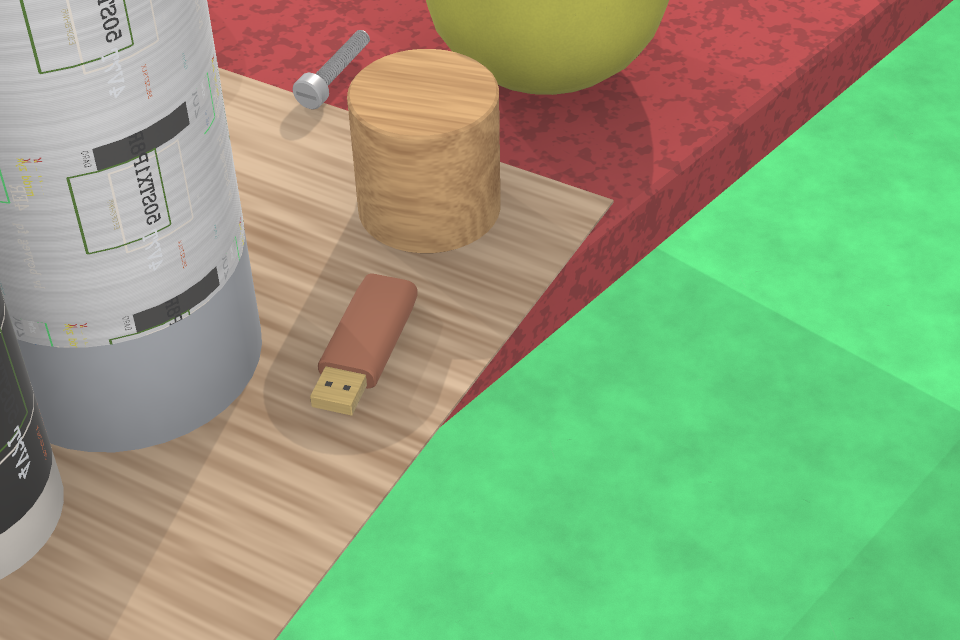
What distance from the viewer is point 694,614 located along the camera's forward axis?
1.32m

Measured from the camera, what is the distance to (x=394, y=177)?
45.5 centimetres

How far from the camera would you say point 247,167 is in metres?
0.51

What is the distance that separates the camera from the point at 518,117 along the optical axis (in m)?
0.52

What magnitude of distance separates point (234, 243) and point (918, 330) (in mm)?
1251

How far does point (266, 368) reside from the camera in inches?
17.37

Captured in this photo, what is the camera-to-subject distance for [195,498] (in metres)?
0.41

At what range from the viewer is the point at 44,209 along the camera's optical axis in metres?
0.36

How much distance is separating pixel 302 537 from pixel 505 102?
0.632 ft

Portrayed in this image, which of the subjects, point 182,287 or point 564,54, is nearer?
point 182,287

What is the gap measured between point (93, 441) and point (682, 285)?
1.23 metres

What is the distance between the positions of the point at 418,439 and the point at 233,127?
0.15m

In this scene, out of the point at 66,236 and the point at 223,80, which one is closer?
the point at 66,236

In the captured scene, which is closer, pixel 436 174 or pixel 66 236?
pixel 66 236

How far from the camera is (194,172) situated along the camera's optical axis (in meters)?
0.38

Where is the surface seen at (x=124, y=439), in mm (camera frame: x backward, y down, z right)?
(-417, 32, -95)

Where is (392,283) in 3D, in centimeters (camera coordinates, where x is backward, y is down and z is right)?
(-45.4, -1.1, -2.5)
